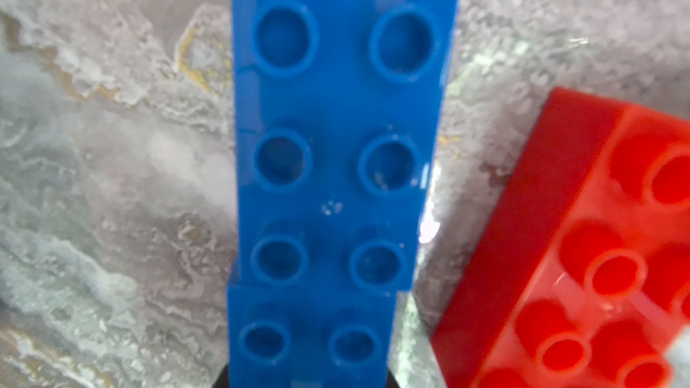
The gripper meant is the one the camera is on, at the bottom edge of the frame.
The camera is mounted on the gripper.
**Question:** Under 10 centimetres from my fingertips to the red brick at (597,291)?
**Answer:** Yep

